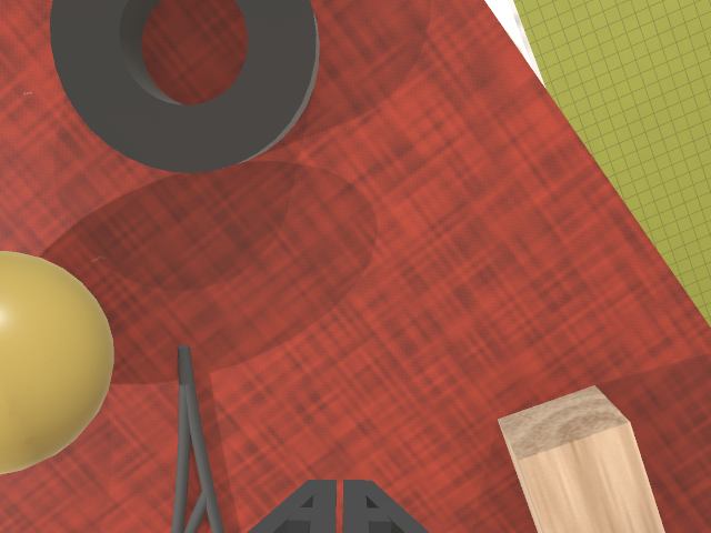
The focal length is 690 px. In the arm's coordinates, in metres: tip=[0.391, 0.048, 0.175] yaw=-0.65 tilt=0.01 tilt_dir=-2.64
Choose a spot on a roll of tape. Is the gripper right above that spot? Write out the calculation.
Roll of tape: at (166, 128)
Spot straight below the gripper: (344, 341)
Error right in the image ≈ -0.046 m
Error up in the image ≈ 0.062 m
Image right, in the arm's axes = (cos(yaw), sin(yaw)) = (cos(-0.65), sin(-0.65)) = (0.796, -0.605)
Image up, in the arm's axes = (-sin(yaw), cos(yaw)) = (0.605, 0.796)
Move = error right × image right + error up × image up = -0.046 × (0.796, -0.605) + 0.062 × (0.605, 0.796) = (0.001, 0.077) m
Target = tip + move = (0.391, 0.048) + (0.001, 0.077) = (0.392, 0.125) m
Length of the move = √(0.001² + 0.077²) = 0.077 m
Lined up (within 0.02 m)? 0.077 ≥ 0.02, so no
